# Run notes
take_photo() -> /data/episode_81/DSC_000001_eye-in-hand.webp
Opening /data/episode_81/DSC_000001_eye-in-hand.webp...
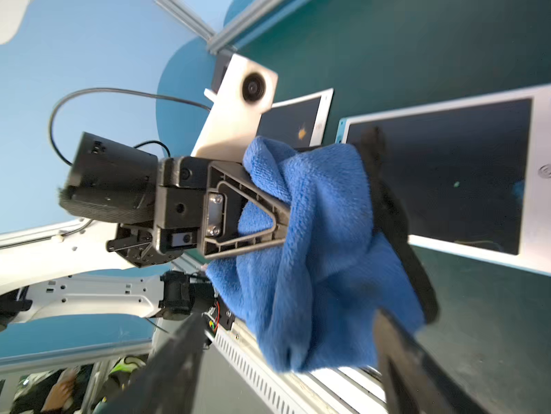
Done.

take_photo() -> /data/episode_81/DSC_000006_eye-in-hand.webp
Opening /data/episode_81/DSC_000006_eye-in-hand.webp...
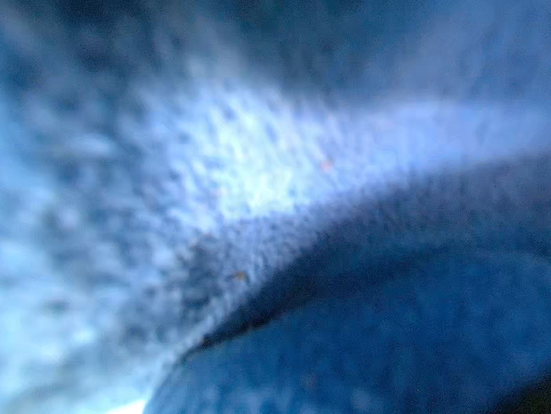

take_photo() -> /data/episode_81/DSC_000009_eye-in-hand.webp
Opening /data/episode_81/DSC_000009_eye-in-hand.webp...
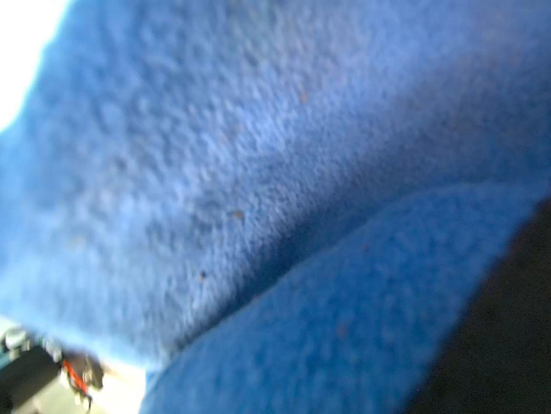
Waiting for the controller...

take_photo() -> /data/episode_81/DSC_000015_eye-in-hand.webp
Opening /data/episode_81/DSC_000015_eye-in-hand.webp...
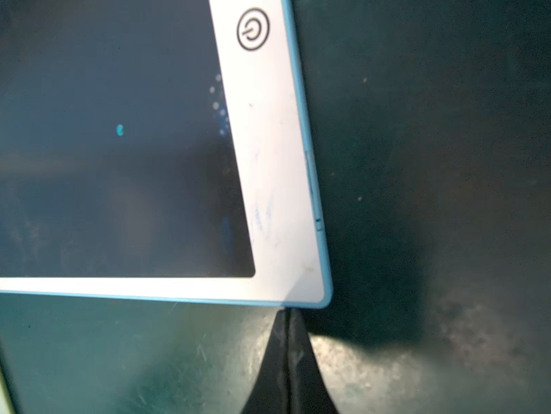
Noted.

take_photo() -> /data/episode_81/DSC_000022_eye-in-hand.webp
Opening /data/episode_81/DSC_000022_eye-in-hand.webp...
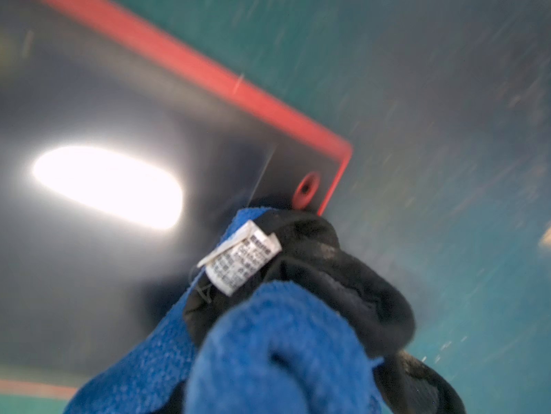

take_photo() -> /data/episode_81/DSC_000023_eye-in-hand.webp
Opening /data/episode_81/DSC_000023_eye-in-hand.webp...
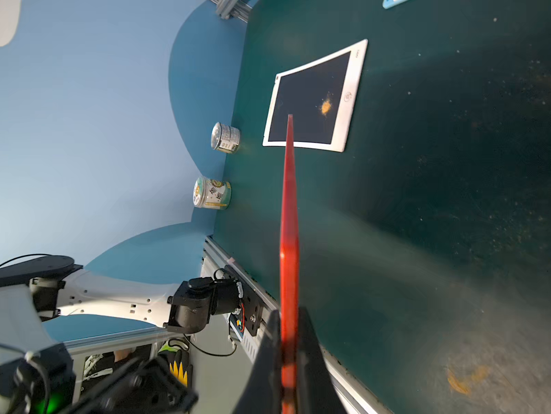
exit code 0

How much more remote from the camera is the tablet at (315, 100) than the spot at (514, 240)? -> 225 millimeters
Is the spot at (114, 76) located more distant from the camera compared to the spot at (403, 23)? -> yes
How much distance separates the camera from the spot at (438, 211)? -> 231 millimeters
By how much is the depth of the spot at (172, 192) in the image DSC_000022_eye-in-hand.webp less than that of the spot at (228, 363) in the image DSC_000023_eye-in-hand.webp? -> 485 millimeters
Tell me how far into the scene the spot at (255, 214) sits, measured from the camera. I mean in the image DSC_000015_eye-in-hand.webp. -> 98 millimeters
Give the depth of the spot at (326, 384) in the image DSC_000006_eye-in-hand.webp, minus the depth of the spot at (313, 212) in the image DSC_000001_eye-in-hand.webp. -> -74 millimeters
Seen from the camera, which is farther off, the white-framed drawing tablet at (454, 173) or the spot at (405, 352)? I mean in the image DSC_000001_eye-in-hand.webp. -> the white-framed drawing tablet at (454, 173)
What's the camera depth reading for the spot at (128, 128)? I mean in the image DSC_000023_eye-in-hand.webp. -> 650 millimeters
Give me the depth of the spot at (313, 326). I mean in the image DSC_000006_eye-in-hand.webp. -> 56 millimeters
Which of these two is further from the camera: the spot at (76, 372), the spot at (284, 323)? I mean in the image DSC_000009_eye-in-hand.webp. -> the spot at (76, 372)
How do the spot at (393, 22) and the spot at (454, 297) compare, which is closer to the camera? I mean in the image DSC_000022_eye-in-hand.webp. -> the spot at (393, 22)
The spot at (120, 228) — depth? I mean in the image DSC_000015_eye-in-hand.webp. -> 128 millimeters
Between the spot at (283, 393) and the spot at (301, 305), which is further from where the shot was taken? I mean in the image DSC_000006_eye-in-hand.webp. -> the spot at (301, 305)
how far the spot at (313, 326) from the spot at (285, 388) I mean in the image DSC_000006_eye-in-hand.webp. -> 13 millimeters
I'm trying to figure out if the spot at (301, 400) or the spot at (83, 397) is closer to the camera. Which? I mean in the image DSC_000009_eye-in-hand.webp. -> the spot at (301, 400)
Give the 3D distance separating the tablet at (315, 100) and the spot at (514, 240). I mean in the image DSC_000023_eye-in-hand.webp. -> 329 millimeters
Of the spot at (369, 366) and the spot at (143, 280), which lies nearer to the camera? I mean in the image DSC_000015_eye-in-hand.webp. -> the spot at (369, 366)
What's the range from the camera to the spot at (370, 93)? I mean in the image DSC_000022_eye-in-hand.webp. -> 86 millimeters
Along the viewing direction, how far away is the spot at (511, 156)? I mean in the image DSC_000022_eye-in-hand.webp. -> 107 millimeters
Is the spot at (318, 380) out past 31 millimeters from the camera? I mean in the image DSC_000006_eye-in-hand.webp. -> yes
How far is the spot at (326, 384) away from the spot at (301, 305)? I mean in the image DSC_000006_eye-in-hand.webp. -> 25 millimeters
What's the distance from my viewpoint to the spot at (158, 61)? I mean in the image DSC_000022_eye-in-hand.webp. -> 72 millimeters
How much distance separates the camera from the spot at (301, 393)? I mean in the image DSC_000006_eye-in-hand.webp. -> 48 millimeters
